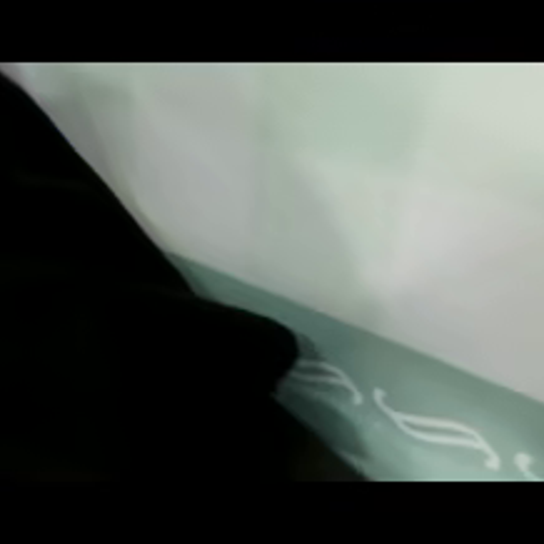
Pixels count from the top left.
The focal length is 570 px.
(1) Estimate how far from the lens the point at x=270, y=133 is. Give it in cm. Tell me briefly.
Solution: Relative to the camera, the point at x=270, y=133 sits at a depth of 14.5 cm.
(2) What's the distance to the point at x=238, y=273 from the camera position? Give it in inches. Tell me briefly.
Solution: The point at x=238, y=273 sits 6.7 in from the camera.
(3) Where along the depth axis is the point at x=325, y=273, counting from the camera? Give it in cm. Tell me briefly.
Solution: The z-distance from the camera to the point at x=325, y=273 is 15.3 cm.
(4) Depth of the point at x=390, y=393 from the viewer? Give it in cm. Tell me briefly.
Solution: The camera sees the point at x=390, y=393 at a depth of 15.7 cm.
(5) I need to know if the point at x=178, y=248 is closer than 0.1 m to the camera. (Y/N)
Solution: N.
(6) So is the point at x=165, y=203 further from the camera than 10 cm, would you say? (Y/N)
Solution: Y.
